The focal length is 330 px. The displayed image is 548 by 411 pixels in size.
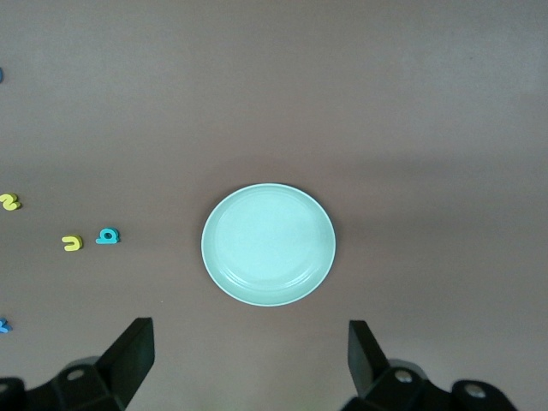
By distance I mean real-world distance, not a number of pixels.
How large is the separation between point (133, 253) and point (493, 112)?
571mm

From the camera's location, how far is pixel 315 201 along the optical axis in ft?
1.544

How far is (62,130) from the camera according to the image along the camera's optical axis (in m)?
0.456

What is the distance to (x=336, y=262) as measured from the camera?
1.728 feet

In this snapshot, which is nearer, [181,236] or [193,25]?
[193,25]

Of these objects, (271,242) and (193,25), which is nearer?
(193,25)

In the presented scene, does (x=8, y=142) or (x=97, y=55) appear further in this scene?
(x=8, y=142)

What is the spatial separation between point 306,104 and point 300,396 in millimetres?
513

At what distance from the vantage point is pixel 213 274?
505mm

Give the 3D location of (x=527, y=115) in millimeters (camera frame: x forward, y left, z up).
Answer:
(465, -357, 130)

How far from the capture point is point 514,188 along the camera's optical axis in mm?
497

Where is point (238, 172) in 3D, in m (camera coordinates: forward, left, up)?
(0.481, 0.054, 0.050)

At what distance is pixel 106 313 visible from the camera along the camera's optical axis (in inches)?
21.51

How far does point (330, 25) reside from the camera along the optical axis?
0.425 meters

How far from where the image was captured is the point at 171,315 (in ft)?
1.806

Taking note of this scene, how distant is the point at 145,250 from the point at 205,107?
238 millimetres

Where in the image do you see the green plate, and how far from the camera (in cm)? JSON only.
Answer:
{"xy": [270, 244], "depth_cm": 51.2}

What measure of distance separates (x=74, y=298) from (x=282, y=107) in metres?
0.450
